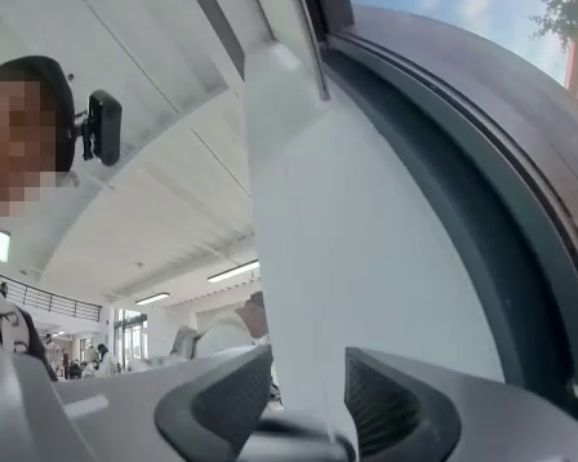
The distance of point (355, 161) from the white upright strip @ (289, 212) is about 12.1 cm.
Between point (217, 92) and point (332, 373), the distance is 184.3 cm.
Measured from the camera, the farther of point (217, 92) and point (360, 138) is point (217, 92).
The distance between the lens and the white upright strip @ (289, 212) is 26.4 cm.
